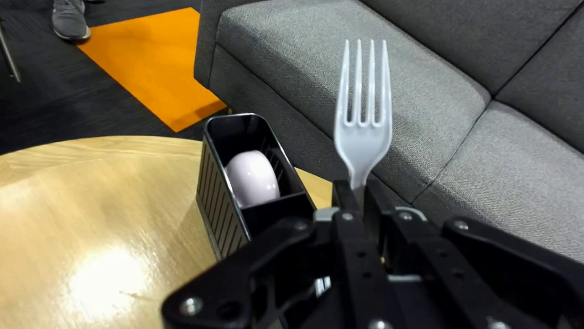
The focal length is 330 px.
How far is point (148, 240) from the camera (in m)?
0.324
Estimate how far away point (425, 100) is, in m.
0.907
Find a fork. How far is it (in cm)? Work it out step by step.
Position in the image: (362, 133)
Opposite edges: (335, 124), (392, 124)
Size in the image = 392 - 335 = 57 px
Physical size: about 3.1 cm
Depth = focal length * physical size / size in the image = 330 * 3.1 / 57 = 17.9 cm
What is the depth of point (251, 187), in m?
0.298
